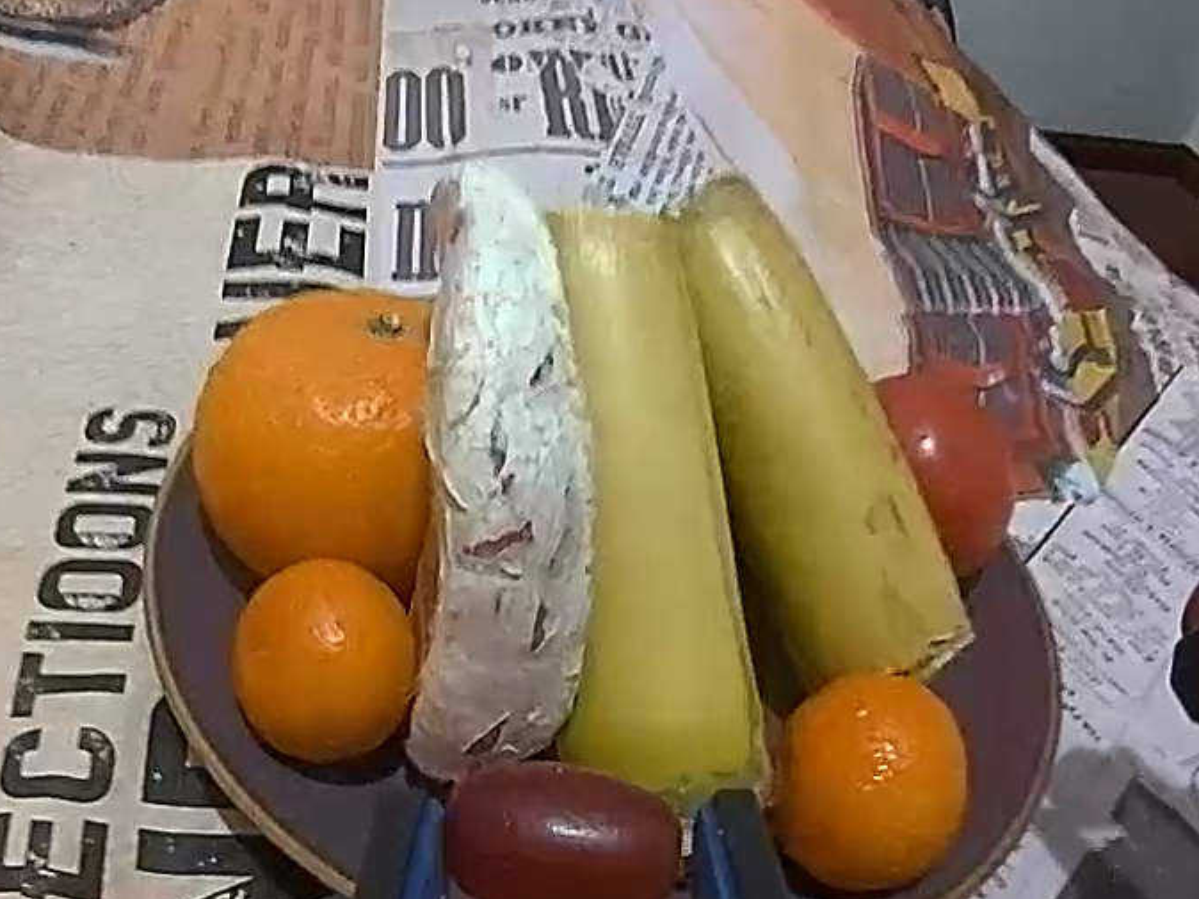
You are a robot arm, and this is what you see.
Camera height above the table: 7.1 in
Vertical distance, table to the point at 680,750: 1.4 in
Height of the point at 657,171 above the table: 0.0 in
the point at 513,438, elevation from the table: 3.0 in
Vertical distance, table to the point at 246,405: 1.9 in
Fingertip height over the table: 2.4 in
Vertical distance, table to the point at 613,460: 2.4 in
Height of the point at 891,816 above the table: 1.4 in
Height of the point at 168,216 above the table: 0.0 in
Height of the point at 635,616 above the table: 1.8 in
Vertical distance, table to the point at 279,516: 1.4 in
